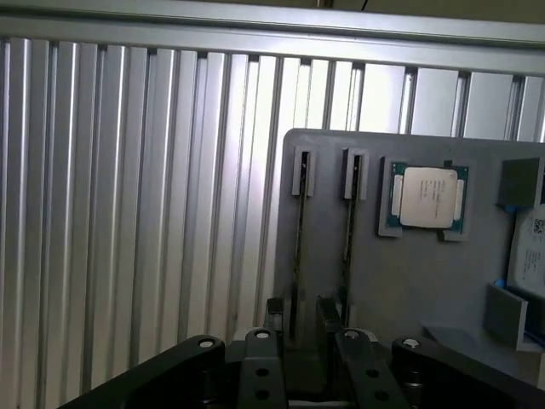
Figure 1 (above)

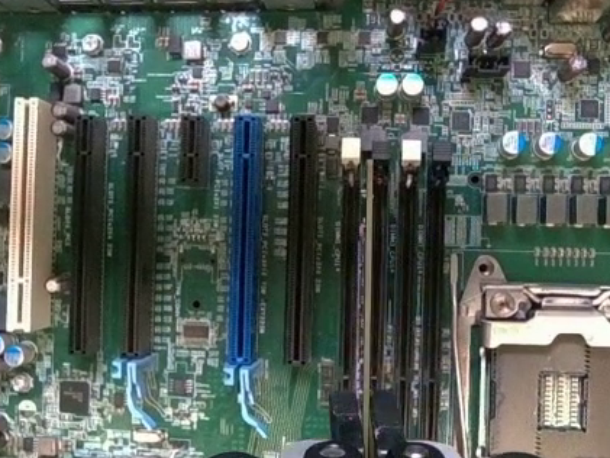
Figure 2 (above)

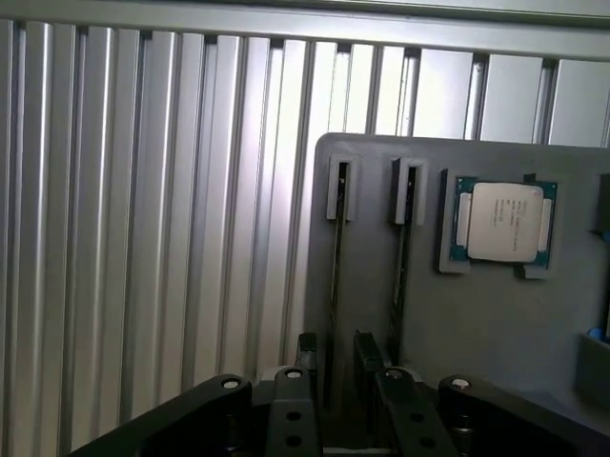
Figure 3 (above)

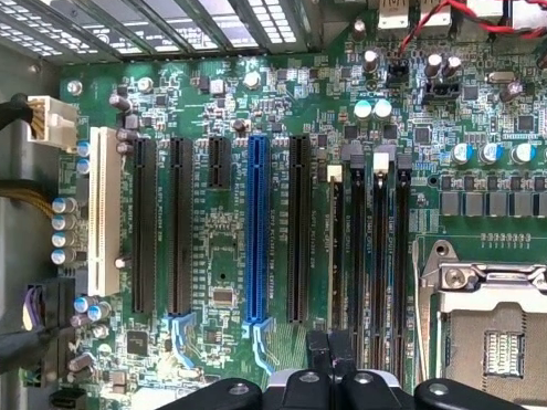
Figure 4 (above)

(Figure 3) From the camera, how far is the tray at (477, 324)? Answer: It's roughly 21.9 centimeters from the lens.
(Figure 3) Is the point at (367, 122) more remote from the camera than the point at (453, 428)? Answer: yes
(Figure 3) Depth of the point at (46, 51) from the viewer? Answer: The point at (46, 51) sits about 22.9 centimeters away.
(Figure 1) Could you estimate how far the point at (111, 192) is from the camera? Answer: It's 27.0 centimeters away.
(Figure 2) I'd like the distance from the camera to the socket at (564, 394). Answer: About 19.9 centimeters from the camera.
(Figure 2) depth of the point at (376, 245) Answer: Estimated at 20.6 centimeters.
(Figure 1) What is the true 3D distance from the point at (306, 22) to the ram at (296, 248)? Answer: That's roughly 17.0 centimeters.
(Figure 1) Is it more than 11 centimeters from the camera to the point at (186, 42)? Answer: yes
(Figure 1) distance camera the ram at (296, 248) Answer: 25.4 centimeters or so.
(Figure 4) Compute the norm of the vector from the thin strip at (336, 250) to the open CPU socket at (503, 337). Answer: I'd say 8.5 centimeters.
